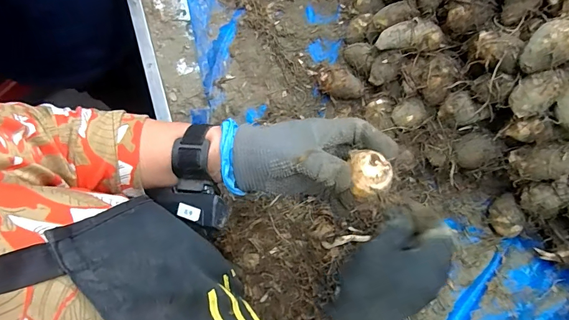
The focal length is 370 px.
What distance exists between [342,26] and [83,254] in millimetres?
490

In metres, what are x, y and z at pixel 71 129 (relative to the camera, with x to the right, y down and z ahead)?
(-0.193, -0.028, 0.330)

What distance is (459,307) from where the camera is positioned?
0.477 metres

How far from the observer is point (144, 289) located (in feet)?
0.740

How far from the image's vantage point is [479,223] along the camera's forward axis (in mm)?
505

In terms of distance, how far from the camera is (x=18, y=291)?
6.97 inches

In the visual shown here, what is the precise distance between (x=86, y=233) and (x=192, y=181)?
0.450 ft

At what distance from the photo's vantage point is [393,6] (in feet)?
1.638

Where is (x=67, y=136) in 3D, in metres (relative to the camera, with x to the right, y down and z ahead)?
(-0.194, -0.021, 0.326)

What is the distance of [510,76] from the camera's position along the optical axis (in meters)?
0.399

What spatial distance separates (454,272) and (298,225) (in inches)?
8.75

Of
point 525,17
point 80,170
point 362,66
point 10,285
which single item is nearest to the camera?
point 10,285

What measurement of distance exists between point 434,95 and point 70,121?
0.401 meters

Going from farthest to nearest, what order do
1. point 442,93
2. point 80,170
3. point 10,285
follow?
point 442,93 → point 80,170 → point 10,285

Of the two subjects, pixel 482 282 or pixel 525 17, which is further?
pixel 482 282

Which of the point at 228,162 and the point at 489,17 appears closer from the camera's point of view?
the point at 228,162

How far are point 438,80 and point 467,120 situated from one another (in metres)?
0.063

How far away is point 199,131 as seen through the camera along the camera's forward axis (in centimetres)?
34.4

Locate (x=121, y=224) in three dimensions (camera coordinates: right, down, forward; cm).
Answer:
(-10.8, 4.3, 24.2)

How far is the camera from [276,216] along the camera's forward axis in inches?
18.42

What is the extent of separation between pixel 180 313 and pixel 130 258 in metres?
0.049

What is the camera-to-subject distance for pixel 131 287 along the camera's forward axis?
0.219m
